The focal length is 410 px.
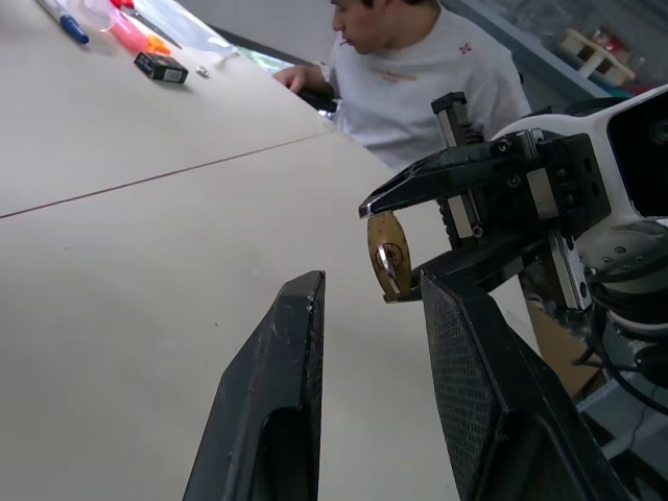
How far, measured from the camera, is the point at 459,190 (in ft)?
0.485

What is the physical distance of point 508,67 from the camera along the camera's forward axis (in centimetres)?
81.2

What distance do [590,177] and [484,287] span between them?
0.059 metres

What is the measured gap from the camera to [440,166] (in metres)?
0.143

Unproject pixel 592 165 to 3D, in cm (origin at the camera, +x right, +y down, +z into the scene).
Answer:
(9.9, -3.3, 15.6)

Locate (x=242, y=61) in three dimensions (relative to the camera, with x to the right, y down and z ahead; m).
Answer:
(-0.161, -0.340, 0.724)

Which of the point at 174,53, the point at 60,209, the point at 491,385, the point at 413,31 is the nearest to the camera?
the point at 491,385

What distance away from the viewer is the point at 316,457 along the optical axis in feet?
0.218

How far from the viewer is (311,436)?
0.062 m

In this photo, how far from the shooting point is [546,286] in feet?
0.547

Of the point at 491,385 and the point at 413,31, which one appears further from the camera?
the point at 413,31

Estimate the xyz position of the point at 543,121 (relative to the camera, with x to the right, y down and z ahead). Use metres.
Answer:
(0.090, -0.056, 0.176)

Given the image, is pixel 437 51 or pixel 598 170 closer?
pixel 598 170

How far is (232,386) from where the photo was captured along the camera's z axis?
0.213ft

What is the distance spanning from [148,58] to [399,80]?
569 mm

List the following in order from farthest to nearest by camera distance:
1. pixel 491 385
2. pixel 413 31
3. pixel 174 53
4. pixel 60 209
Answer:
pixel 413 31 > pixel 174 53 > pixel 60 209 > pixel 491 385

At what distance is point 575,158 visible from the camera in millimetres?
156

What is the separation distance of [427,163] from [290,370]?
10.0 cm

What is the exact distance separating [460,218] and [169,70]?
35.2 cm

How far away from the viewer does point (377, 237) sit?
125mm

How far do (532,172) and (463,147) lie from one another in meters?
0.031

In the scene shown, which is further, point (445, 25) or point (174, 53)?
point (445, 25)

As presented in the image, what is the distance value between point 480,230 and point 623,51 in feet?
5.212
